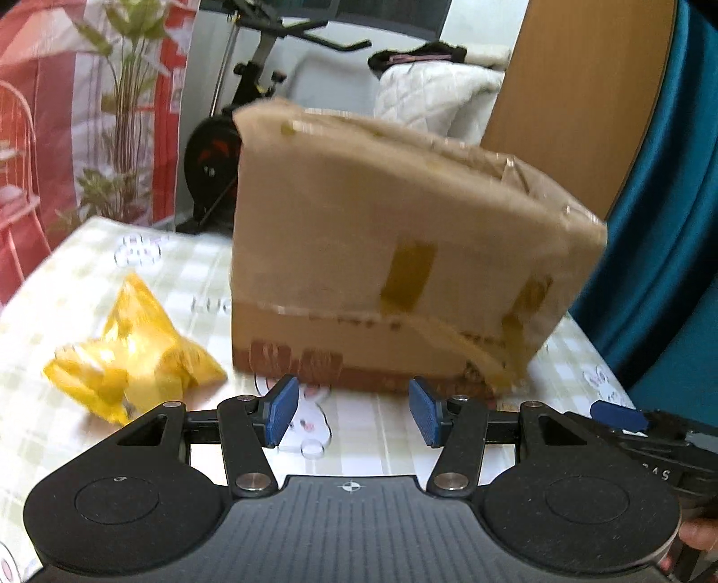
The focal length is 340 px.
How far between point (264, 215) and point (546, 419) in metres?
0.184

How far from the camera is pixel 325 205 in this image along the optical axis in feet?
0.639

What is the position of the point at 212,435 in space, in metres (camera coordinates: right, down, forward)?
(-0.043, 0.040, 0.088)

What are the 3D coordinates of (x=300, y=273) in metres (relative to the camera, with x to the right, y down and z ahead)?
(-0.037, -0.020, 0.226)

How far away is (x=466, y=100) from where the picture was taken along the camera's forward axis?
26.32 inches

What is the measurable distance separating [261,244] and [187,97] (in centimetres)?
142.4

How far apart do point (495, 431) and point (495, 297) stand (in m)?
0.177

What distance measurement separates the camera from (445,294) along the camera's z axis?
0.243m

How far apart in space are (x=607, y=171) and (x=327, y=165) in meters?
0.658

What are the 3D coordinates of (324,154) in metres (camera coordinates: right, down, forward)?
(-0.017, -0.084, 0.175)

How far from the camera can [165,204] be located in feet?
3.220

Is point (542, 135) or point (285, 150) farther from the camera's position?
point (542, 135)

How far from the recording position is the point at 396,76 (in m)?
0.763

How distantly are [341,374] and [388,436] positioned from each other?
0.074 metres

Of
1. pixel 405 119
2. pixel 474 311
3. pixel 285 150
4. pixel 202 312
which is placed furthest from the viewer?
pixel 405 119

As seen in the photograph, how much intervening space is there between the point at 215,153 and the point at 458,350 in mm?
1230

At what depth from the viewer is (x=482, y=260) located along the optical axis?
0.738ft

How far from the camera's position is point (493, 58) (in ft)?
2.191

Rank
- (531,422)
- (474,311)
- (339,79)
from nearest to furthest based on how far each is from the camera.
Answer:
1. (531,422)
2. (474,311)
3. (339,79)

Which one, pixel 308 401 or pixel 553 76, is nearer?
pixel 308 401

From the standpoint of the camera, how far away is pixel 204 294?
0.367m

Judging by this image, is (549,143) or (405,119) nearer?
(549,143)

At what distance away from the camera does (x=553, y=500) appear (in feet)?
0.155
